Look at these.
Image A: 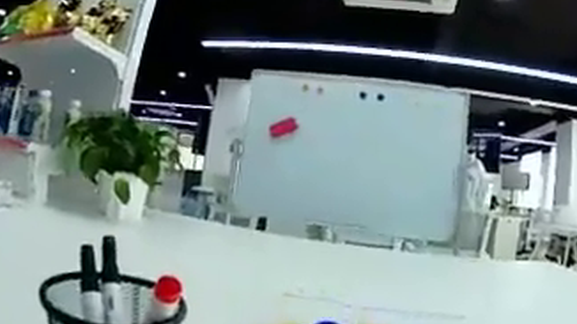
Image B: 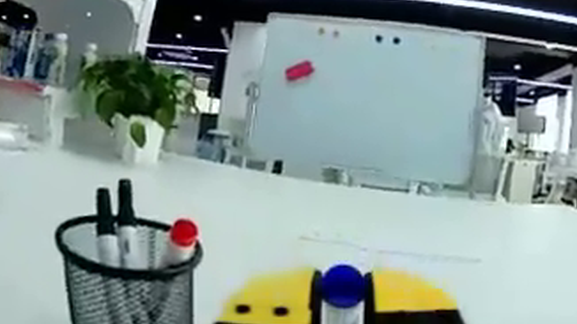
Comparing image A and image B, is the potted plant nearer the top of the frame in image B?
yes
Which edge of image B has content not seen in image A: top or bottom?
bottom
